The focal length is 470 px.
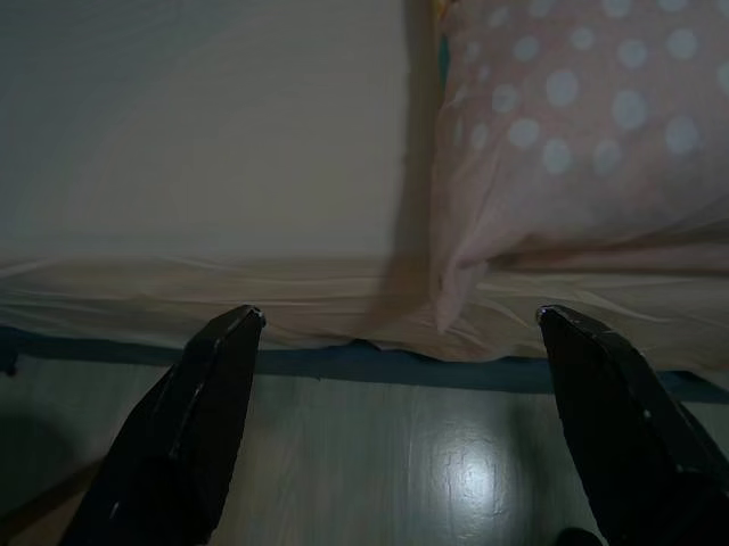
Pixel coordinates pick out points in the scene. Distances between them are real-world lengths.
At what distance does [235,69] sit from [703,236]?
37.1cm

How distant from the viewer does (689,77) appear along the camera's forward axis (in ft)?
0.656

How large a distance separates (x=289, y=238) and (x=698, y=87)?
254mm

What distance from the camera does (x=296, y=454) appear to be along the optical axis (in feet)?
2.233

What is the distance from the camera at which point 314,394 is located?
707mm

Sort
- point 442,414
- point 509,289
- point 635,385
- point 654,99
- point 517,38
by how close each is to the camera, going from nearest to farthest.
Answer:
point 635,385 < point 654,99 < point 517,38 < point 509,289 < point 442,414

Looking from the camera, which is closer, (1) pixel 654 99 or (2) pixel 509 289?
(1) pixel 654 99

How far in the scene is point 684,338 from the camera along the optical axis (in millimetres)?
361

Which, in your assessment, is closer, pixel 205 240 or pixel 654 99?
pixel 654 99

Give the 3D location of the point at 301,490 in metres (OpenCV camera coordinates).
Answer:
(-0.099, 0.316, 0.666)

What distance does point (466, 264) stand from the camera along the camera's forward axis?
9.27 inches

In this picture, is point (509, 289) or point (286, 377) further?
point (286, 377)

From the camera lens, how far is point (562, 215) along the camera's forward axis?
21.6 centimetres

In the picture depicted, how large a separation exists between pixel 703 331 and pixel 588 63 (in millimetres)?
248

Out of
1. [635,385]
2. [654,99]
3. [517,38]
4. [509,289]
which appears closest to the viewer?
[635,385]

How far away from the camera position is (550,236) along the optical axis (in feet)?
0.737

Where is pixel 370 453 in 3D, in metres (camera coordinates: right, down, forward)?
(0.001, 0.266, 0.677)

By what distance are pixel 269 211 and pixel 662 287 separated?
276 millimetres

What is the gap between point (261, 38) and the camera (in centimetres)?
41.8

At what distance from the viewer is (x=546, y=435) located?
675mm

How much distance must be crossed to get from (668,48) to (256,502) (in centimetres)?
69.5

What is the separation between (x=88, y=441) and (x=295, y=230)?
2.362 ft

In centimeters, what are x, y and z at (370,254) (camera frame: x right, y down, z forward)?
(0.1, -1.2, 33.3)
